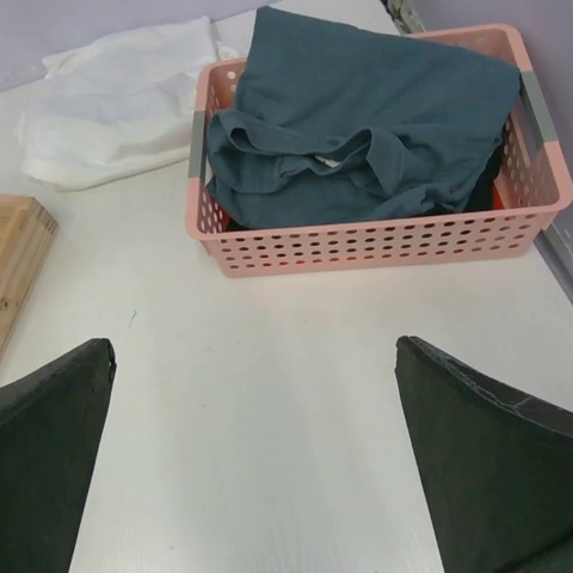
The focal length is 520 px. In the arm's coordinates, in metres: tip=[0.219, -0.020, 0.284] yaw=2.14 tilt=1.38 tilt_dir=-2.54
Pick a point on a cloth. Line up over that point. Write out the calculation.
Cloth: at (355, 137)
Spot straight below the gripper: (318, 481)
Error right in the image ≈ 0.050 m
Error up in the image ≈ 0.240 m
Image right, in the arm's axes = (cos(yaw), sin(yaw)) = (cos(2.14), sin(2.14)) = (-0.539, 0.842)
Image up, in the arm's axes = (-sin(yaw), cos(yaw)) = (-0.842, -0.539)
Move = error right × image right + error up × image up = 0.050 × (-0.539, 0.842) + 0.240 × (-0.842, -0.539) = (-0.229, -0.087) m
Goal = tip + move = (0.219, -0.020) + (-0.229, -0.087) = (-0.010, -0.107) m
Length of the move = √((-0.229)² + (-0.087)²) = 0.245 m
Lined up before moving (within 0.02 m)? 0.245 ≥ 0.02, so no
